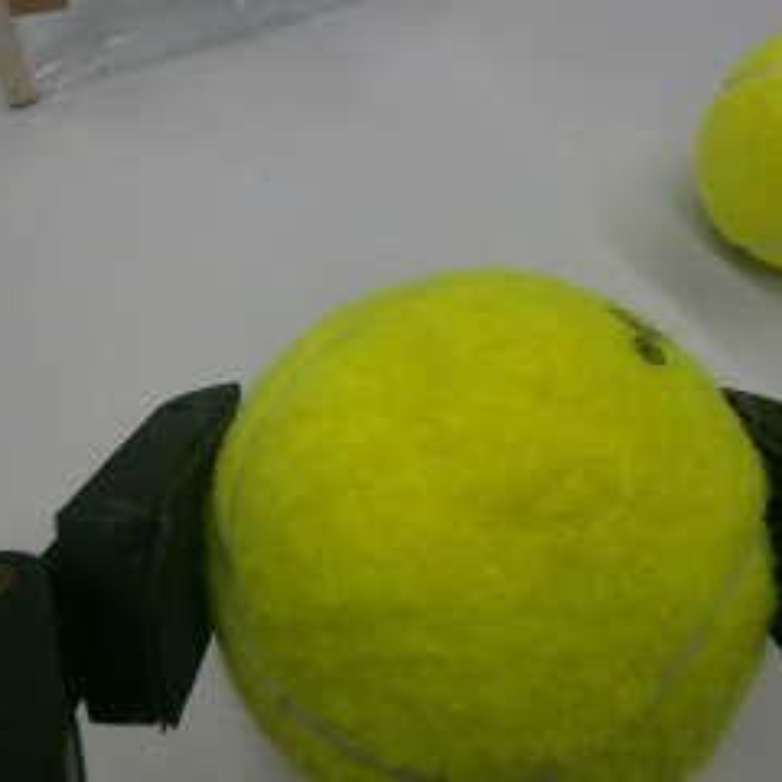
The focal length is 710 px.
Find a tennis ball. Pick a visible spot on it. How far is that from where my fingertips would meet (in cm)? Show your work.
Where the fingertips would meet: at (468, 431), depth ≈ 11.2 cm
Tennis ball: at (493, 565), depth ≈ 6.5 cm
Ahead = object depth − fingertip depth = 6.5 − 11.2 = -4.7 cm
Right of the fingertips ≈ -0.1 cm
Down from the fingertips ≈ 0.9 cm
Straight-line distance = √(ahead² + right² + down²) = √((-4.7)² + (-0.1)² + 0.9²) = 4.8 cm
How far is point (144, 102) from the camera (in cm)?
24.5
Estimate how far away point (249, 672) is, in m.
0.073
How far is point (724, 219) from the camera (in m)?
0.202
